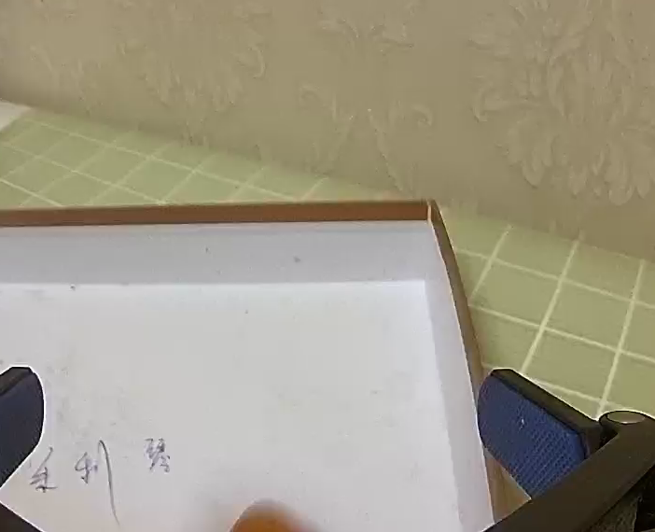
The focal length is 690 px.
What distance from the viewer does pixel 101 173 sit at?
415 mm

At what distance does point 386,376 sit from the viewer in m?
0.28

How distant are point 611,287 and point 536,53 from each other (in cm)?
12.2

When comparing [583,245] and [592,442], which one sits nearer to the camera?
[592,442]

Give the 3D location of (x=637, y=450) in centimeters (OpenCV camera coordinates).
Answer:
(4.2, 2.5, 8.4)

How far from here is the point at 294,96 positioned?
416 mm

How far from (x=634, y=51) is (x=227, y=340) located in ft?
0.77

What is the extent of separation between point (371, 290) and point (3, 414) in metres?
0.23

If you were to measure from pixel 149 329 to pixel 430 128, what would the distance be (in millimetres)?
191

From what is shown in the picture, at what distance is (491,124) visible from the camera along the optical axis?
14.32 inches

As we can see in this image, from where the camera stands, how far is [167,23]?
1.419 ft

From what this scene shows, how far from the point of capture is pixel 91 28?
0.47 m

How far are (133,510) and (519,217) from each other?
0.855 ft

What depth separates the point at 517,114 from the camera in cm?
35.3

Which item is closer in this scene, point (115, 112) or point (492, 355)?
point (492, 355)

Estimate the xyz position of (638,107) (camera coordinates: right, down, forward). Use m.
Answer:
(0.157, -0.076, 0.317)

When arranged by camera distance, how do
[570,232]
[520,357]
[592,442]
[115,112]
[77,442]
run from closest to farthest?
[592,442] < [77,442] < [520,357] < [570,232] < [115,112]

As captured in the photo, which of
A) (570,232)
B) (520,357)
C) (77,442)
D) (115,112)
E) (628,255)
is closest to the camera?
(77,442)

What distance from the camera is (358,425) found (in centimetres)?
26.0

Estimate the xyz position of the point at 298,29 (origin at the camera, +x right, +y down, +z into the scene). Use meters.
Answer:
(-0.016, -0.138, 0.390)

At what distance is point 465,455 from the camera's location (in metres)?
0.23

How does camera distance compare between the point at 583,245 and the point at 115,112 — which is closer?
the point at 583,245

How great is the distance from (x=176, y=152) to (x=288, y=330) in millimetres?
181
